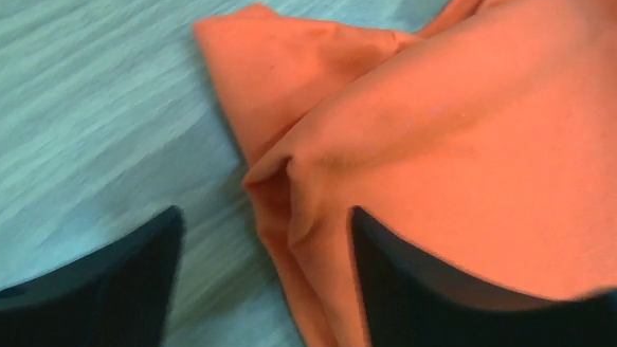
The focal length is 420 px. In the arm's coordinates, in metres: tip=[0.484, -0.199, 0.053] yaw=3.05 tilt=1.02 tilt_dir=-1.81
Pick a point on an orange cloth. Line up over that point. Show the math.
Orange cloth: at (467, 129)
Going straight down, the gripper lands at: (254, 210)
Gap right in the picture ≈ 0.092 m
Gap up in the picture ≈ 0.035 m
Picture right, in the arm's axes = (cos(yaw), sin(yaw)) = (cos(3.05), sin(3.05)) = (-0.996, 0.091)
Picture up, in the arm's axes = (-sin(yaw), cos(yaw)) = (-0.091, -0.996)
Move = gap right × picture right + gap up × picture up = 0.092 × (-0.996, 0.091) + 0.035 × (-0.091, -0.996) = (-0.095, -0.026) m
New position = tip + move = (0.484, -0.199) + (-0.095, -0.026) = (0.389, -0.225) m
Length of the move = √((-0.095)² + (-0.026)²) = 0.098 m
Already lined up (within 0.02 m)? 0.098 ≥ 0.02, so no
